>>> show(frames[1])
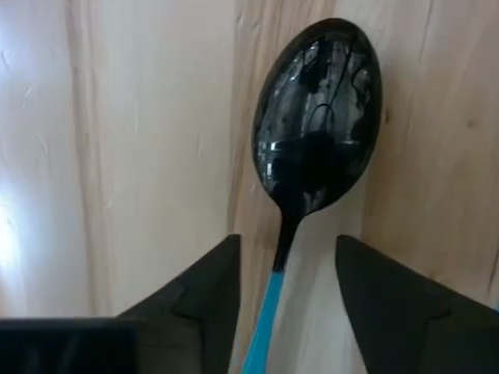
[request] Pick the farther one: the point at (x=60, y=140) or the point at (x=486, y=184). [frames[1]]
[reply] point at (x=60, y=140)
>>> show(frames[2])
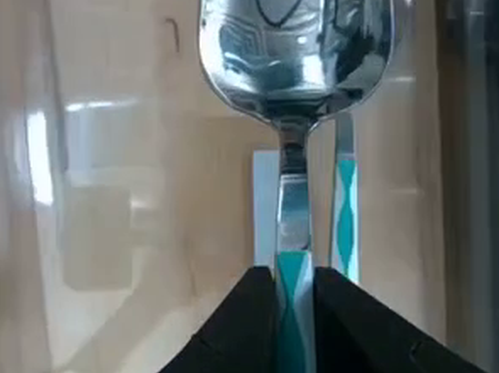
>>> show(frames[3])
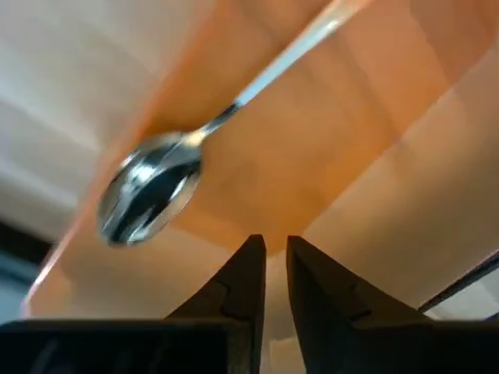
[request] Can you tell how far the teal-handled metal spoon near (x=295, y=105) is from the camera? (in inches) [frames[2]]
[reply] 4.2
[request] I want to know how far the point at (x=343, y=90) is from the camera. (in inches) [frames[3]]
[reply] 5.6
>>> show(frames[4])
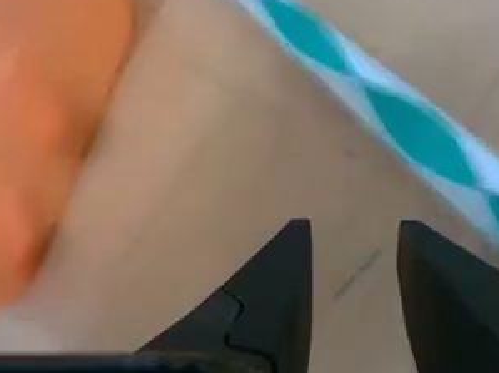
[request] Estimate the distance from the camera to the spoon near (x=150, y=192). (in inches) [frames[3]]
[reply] 5.2
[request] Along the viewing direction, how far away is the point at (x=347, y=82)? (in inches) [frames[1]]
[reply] 3.2
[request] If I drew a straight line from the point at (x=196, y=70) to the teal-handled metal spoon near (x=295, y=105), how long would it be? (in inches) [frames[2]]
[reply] 3.5
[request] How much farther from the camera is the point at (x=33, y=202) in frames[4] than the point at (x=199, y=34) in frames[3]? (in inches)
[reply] 1.5
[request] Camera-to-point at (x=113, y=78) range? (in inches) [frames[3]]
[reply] 4.9
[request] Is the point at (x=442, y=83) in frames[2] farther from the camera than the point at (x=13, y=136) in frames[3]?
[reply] Yes
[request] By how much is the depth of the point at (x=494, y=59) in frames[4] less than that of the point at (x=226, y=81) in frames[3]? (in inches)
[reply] 0.9
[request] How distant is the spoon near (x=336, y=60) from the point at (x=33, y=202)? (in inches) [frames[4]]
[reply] 3.7
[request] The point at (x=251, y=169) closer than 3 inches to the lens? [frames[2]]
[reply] No
